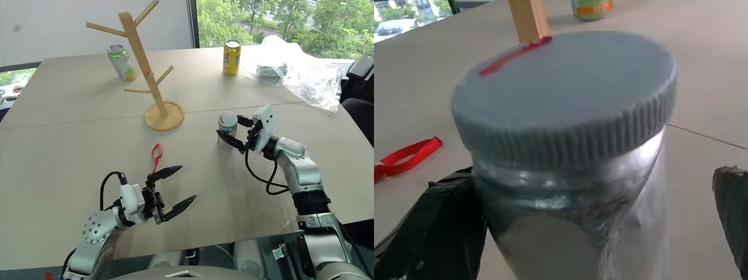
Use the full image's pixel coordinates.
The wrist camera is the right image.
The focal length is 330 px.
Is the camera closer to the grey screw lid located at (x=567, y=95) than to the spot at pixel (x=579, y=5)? Yes.
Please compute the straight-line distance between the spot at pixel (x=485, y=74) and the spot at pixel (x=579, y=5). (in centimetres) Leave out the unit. 44.4
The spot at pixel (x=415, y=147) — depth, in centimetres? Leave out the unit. 26.1
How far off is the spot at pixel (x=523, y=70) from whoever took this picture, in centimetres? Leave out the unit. 7.6
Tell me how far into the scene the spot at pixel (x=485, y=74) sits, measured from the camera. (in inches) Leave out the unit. 3.1
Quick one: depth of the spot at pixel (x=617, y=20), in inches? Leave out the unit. 18.3
